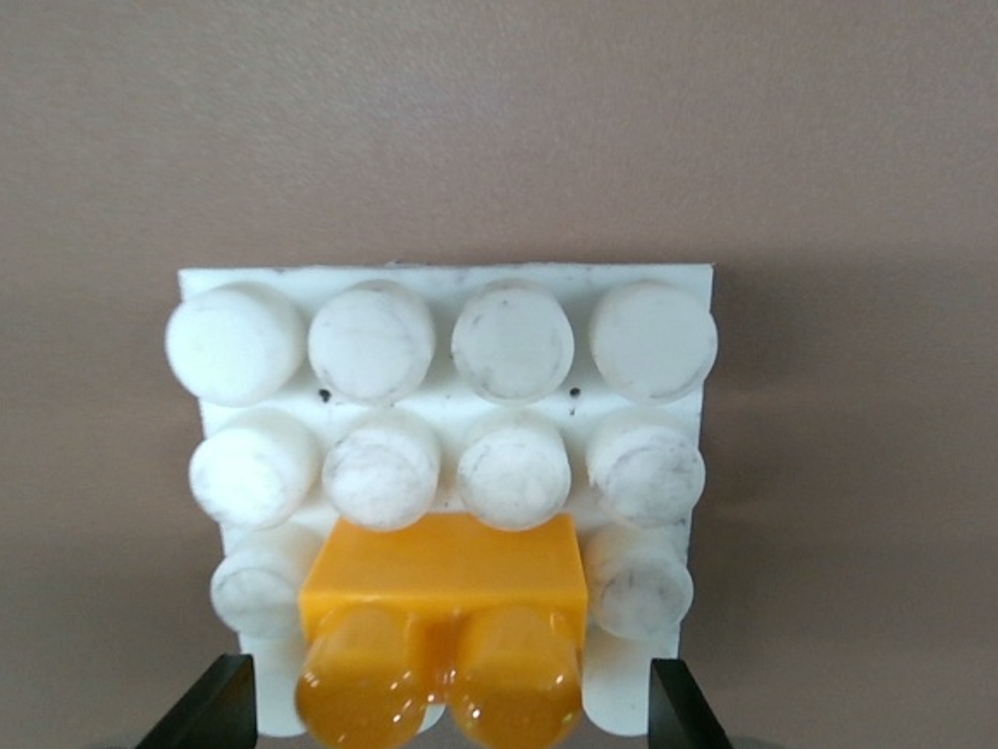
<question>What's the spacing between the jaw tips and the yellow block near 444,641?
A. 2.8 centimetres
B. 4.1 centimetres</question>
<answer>A</answer>
